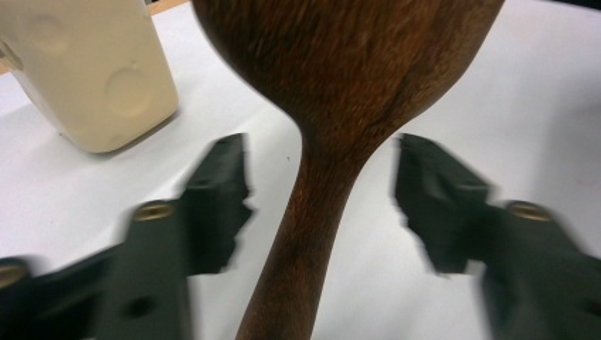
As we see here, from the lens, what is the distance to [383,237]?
7.01 inches

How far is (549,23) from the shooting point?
35.5 centimetres

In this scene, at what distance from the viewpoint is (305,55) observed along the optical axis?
0.067 m

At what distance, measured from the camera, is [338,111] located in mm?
76

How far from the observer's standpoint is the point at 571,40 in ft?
1.074

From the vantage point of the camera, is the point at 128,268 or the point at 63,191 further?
the point at 63,191

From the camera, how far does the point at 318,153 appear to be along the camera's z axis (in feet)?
0.280

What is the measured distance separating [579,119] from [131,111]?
34.2 cm

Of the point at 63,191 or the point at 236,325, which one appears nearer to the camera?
the point at 236,325

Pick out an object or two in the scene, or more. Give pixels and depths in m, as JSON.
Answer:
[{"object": "cup", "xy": [91, 78], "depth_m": 0.185}, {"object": "brush handle", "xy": [305, 234], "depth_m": 0.092}]

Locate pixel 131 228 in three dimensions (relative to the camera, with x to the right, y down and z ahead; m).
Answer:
(-0.039, 0.013, 0.070)

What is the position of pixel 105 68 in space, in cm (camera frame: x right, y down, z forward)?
(-12.0, -6.3, 18.8)

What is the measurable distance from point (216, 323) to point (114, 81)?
161mm

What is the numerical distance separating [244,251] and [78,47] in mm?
148

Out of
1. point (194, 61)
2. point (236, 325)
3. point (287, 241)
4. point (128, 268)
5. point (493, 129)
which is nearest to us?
point (128, 268)

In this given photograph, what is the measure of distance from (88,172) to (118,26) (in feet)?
0.339

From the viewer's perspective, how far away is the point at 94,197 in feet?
0.663

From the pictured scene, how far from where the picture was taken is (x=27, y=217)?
0.192 meters
